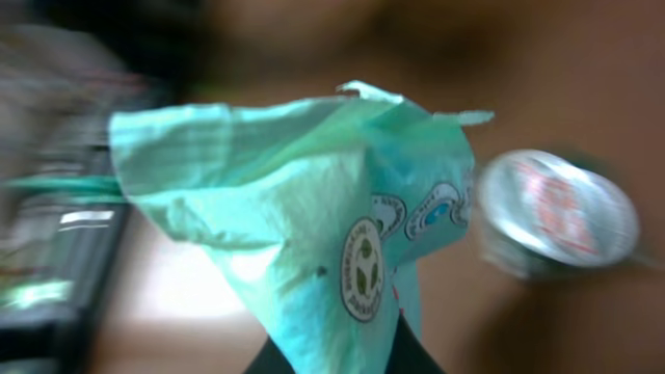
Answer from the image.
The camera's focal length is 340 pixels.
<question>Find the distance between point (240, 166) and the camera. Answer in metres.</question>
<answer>0.070 m</answer>
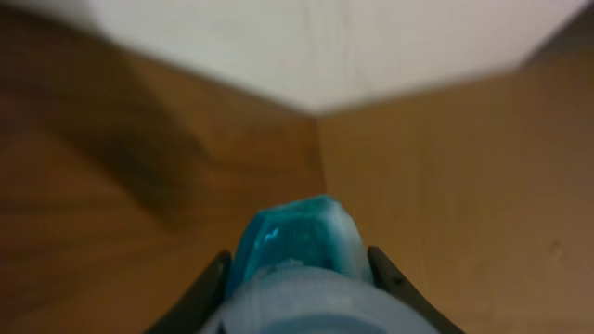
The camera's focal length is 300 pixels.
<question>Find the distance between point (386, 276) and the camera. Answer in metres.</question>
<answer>0.071 m</answer>
